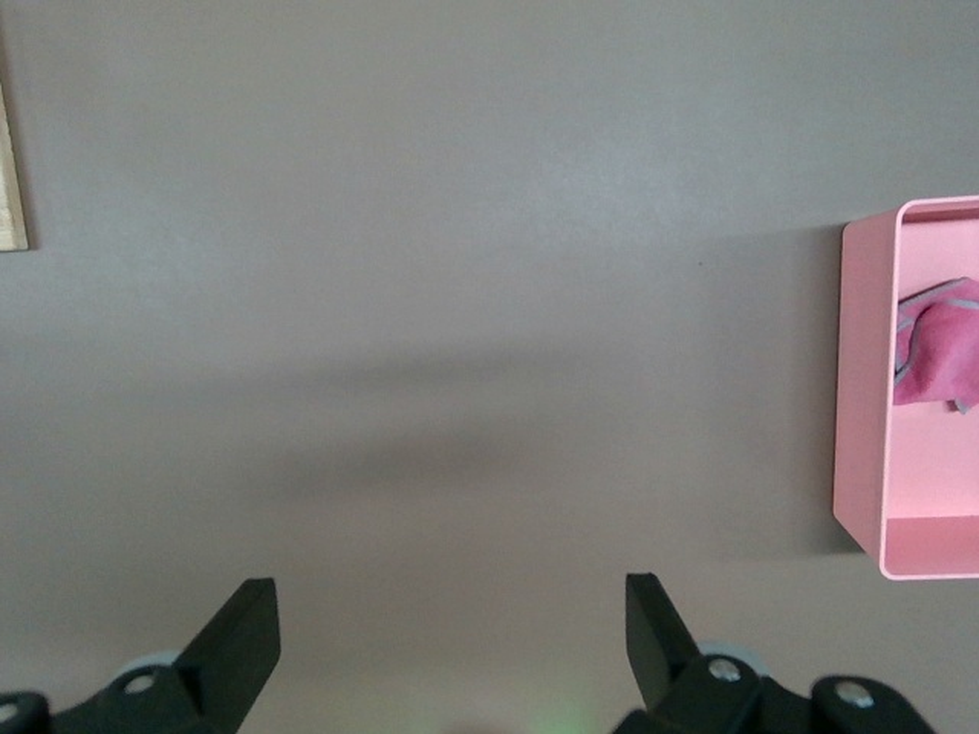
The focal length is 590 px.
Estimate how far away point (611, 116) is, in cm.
55.4
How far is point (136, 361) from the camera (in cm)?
62.8
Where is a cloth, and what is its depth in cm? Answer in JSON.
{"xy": [936, 352], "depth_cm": 52.8}
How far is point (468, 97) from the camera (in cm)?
55.9
